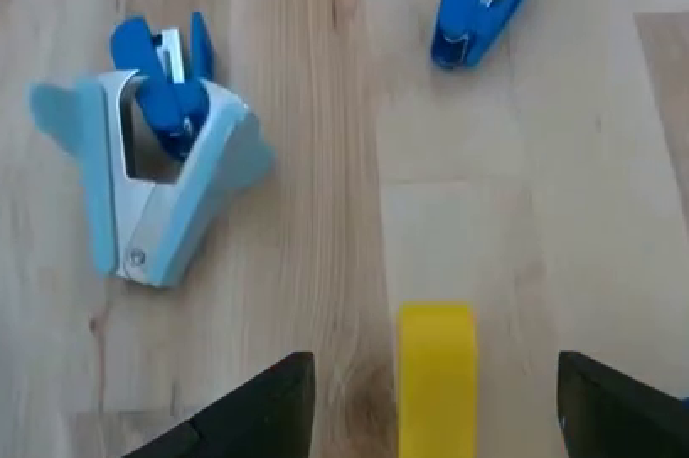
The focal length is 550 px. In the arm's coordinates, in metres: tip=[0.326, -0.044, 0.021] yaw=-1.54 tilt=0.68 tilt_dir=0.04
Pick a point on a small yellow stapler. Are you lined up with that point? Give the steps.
Small yellow stapler: at (437, 384)
Going straight down, the gripper lands at: (435, 384)
Gap right in the picture ≈ 0.001 m
Gap up in the picture ≈ 0.000 m
Picture right, in the arm's axes = (cos(yaw), sin(yaw)) = (cos(-1.54), sin(-1.54)) = (0.031, -1.000)
Picture up, in the arm's axes = (-sin(yaw), cos(yaw)) = (1.000, 0.031)
Move = gap right × picture right + gap up × picture up = 0.001 × (0.031, -1.000) + 0.000 × (1.000, 0.031) = (0.000, -0.001) m
Goal = tip + move = (0.326, -0.044) + (0.000, -0.001) = (0.326, -0.045) m
Length of the move = √(0.000² + (-0.001)²) = 0.001 m
Lined up (within 0.02 m)? 0.001 < 0.02, so yes
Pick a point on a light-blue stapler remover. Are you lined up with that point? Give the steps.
Light-blue stapler remover: at (159, 159)
Going straight down, the gripper lands at: (435, 384)
Gap right in the picture ≈ -0.077 m
Gap up in the picture ≈ 0.067 m
Picture right, in the arm's axes = (cos(yaw), sin(yaw)) = (cos(-1.54), sin(-1.54)) = (0.031, -1.000)
Picture up, in the arm's axes = (-sin(yaw), cos(yaw)) = (1.000, 0.031)
Move = gap right × picture right + gap up × picture up = -0.077 × (0.031, -1.000) + 0.067 × (1.000, 0.031) = (0.065, 0.079) m
Goal = tip + move = (0.326, -0.044) + (0.065, 0.079) = (0.391, 0.035) m
Length of the move = √(0.065² + 0.079²) = 0.102 m
Lined up (within 0.02 m)? 0.102 ≥ 0.02, so no
